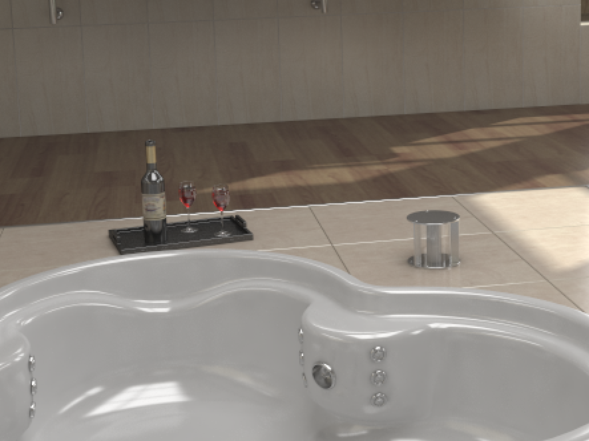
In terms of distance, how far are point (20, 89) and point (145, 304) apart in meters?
2.34

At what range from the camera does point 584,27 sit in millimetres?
5748

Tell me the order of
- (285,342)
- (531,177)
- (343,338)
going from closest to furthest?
(343,338)
(285,342)
(531,177)

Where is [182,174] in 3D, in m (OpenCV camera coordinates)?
(-0.43, -0.18, 4.59)

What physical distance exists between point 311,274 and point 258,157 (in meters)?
1.64

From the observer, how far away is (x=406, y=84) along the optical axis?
570 centimetres

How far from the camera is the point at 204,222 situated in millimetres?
3827

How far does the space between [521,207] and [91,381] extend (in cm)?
149

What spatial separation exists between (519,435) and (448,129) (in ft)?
8.39

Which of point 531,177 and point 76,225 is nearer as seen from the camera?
point 76,225

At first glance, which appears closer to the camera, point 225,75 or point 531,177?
point 531,177

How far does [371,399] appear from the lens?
2.97 m

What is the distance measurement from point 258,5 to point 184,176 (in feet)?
4.24

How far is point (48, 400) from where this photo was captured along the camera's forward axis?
328cm

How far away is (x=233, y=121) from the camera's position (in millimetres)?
5637

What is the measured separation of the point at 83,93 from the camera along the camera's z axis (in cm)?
552

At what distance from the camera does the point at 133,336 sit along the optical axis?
344cm

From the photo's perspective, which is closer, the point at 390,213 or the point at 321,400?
the point at 321,400

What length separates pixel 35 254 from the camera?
3587 mm

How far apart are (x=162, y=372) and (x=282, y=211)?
75 centimetres

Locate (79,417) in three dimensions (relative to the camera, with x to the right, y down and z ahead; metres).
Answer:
(-0.59, 0.54, 3.33)

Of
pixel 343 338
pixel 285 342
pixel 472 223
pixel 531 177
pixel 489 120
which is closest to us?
pixel 343 338

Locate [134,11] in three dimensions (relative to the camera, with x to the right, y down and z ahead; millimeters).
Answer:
(-738, -970, 5452)
